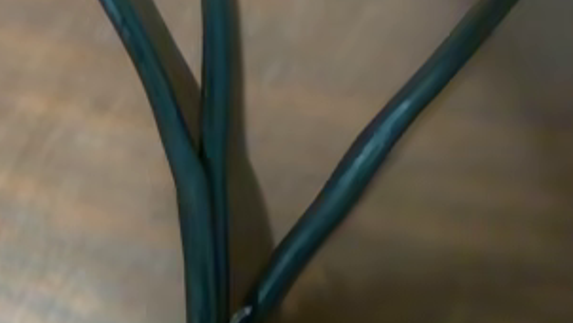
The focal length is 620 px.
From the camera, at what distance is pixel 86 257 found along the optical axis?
10.2cm

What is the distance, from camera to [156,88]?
109mm

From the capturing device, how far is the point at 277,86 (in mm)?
112

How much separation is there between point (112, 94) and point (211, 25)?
22mm

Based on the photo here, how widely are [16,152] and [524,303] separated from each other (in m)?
0.091

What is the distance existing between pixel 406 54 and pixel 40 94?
67mm

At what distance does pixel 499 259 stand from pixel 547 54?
0.037 m

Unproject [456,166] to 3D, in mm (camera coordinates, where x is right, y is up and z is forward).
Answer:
(28, -1, 110)

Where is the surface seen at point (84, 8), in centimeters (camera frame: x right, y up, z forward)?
(-3.8, 2.9, 11.3)

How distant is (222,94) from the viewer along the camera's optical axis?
4.32 inches

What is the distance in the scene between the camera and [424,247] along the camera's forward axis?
4.17 inches

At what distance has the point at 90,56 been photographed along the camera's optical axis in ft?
0.365

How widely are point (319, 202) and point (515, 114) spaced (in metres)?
0.037

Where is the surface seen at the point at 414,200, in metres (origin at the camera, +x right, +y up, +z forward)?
(0.021, -0.007, 0.108)

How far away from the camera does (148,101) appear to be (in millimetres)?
109

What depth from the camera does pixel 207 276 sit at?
3.93 inches

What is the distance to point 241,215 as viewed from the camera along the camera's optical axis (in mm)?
106
